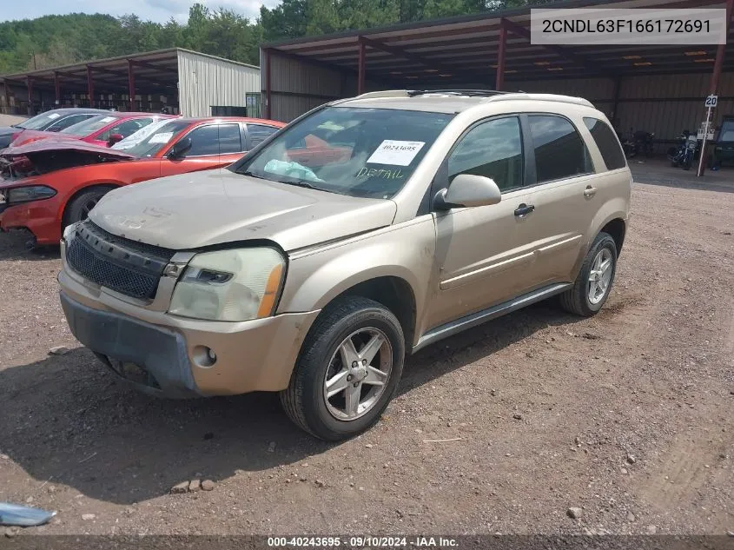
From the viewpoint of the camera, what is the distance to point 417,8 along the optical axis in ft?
208

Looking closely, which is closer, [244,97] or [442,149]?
[442,149]

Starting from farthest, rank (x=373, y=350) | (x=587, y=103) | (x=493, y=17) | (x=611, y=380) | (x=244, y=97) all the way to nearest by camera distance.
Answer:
1. (x=244, y=97)
2. (x=493, y=17)
3. (x=587, y=103)
4. (x=611, y=380)
5. (x=373, y=350)

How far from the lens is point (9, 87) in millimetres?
54344

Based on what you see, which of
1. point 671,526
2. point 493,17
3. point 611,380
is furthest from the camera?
point 493,17

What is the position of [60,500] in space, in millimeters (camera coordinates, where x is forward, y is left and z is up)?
(2748, 1391, -1024)

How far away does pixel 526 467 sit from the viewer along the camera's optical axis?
3164 millimetres

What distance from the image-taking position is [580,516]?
9.12ft

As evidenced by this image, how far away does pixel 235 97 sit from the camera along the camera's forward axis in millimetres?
35031

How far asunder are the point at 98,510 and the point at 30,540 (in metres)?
0.28

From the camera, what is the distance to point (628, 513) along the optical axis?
2820 mm

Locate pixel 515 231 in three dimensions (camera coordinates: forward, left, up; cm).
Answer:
(416, -102, 30)

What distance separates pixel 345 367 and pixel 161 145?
18.7 feet

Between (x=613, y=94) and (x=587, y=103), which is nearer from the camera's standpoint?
(x=587, y=103)

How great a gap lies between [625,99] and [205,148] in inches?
1170

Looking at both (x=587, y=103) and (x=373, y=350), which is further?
(x=587, y=103)

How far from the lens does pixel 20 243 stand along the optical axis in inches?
295

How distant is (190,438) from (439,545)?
1.49m

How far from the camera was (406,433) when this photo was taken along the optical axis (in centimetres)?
344

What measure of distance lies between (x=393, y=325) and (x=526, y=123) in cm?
201

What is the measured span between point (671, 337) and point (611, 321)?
1.72 ft

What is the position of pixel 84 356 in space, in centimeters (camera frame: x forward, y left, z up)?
(422, 197, -57)

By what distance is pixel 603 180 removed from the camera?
5109 millimetres
